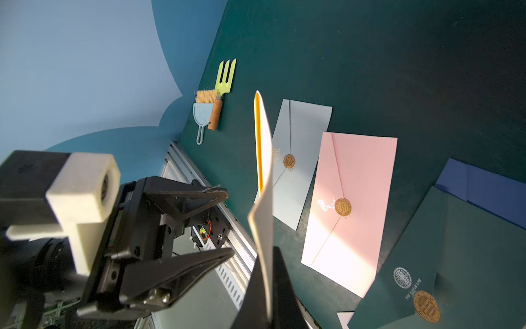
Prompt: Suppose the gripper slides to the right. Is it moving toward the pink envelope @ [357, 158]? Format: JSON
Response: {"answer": true}

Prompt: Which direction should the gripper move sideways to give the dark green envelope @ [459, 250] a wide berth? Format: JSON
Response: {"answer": "left"}

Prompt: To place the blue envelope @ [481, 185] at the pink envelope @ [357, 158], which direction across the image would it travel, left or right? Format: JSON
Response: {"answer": "left"}

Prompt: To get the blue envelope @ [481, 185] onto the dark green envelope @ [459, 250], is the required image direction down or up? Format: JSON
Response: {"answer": "down"}

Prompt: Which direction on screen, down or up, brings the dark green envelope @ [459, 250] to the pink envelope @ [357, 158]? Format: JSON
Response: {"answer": "up"}

